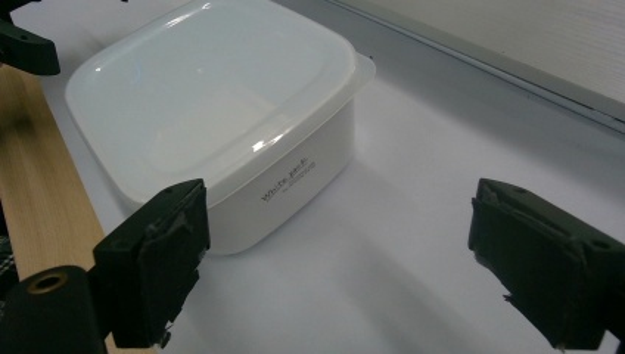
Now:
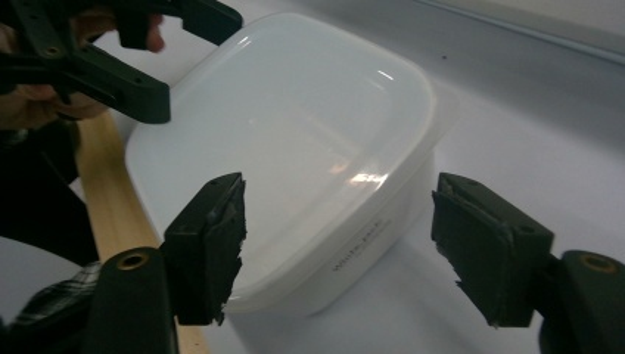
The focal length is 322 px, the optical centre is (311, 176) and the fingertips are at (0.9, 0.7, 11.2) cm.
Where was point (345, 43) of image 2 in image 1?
[289, 17]
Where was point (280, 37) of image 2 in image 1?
[233, 7]
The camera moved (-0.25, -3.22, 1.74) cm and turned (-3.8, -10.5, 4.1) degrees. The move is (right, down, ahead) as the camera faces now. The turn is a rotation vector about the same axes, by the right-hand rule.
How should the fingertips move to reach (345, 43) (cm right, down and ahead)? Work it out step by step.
Same point in image 1: (289, 17)
Lens distortion: small
Corrected for the turn = (289, 17) rotated by (3.8, 10.5, -4.1) degrees = (336, -11)
Disparity in y = -11 - 43 = -54 px
Pixels from centre = -11 - 176 = -187 px
Depth = (focal length * move down - pixels from centre * move ahead) / disparity = (322 * (-3.22) - (-187) * 1.74) / (-54) = (-1036.84 - (-325.38)) / (-54) = -711.46 / (-54) = 13.2 cm
Right of the camera = (x - centre x) * depth / focal length = (345 - 311) * 13.2 / 322 = 1.4 cm
Down from the camera = (y - centre y) * depth / focal length = (43 - 176) * 13.2 / 322 = -5.5 cm
From the fingertips = (right, down, depth) - fingertips = (1.4, -5.5, 13.2) - (0.9, 0.7, 11.2) = (0.5, -6.2, 2.0) cm
Between the fingers? no
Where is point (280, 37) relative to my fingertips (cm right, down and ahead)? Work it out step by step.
Same point in image 1: (233, 7)
Lens distortion: small
Corrected for the turn = (233, 7) rotated by (3.8, 10.5, -4.1) degrees = (279, -11)
Disparity in y = -11 - 37 = -48 px
Pixels from centre = -11 - 176 = -187 px
Depth = (focal length * move down - pixels from centre * move ahead) / disparity = (322 * (-3.22) - (-187) * 1.74) / (-48) = (-1036.84 - (-325.38)) / (-48) = -711.46 / (-48) = 14.8 cm
Right of the camera = (x - centre x) * depth / focal length = (280 - 311) * 14.8 / 322 = -1.4 cm
Down from the camera = (y - centre y) * depth / focal length = (37 - 176) * 14.8 / 322 = -6.4 cm
From the fingertips = (right, down, depth) - fingertips = (-1.4, -6.4, 14.8) - (0.9, 0.7, 11.2) = (-2.3, -7.1, 3.6) cm
Between the fingers? no
